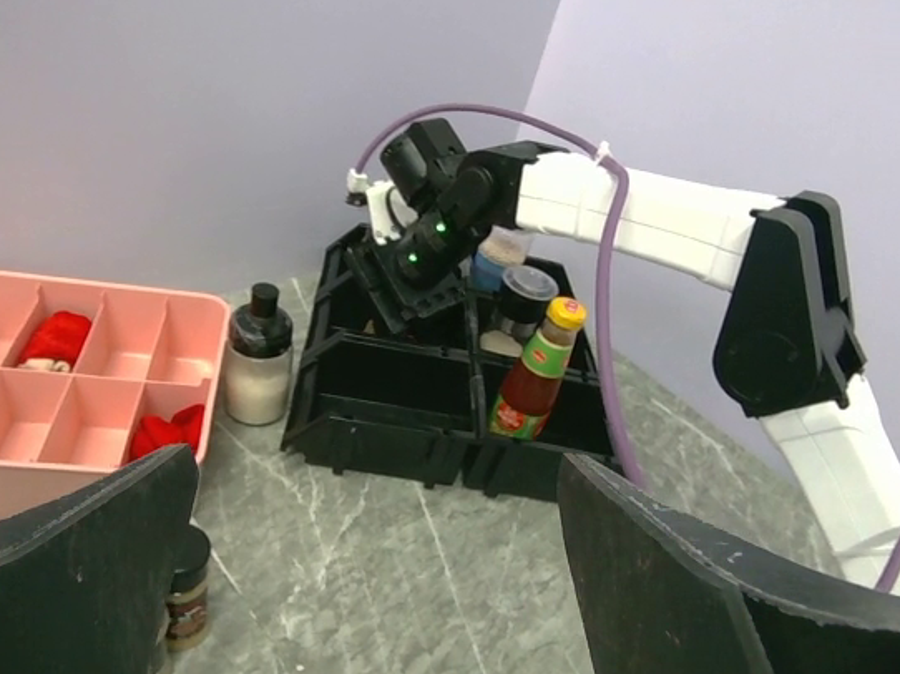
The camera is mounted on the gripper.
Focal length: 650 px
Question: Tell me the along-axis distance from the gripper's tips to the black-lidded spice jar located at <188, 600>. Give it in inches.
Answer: Approximately 3.2 inches

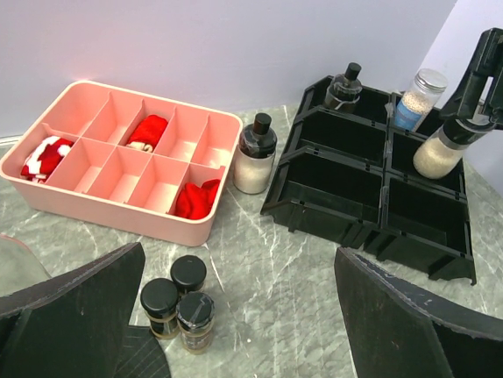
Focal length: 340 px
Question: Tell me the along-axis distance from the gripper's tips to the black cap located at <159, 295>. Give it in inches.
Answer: Approximately 3.2 inches

